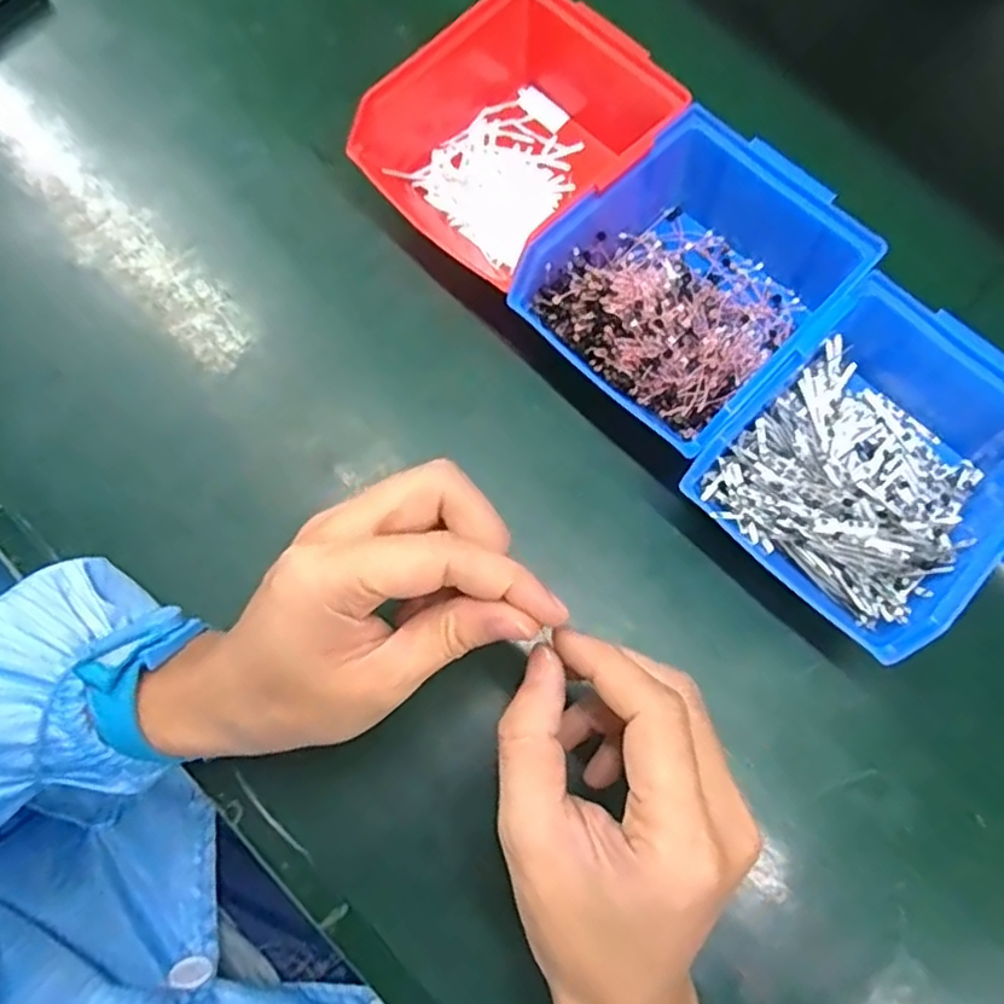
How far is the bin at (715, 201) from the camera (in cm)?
37.2
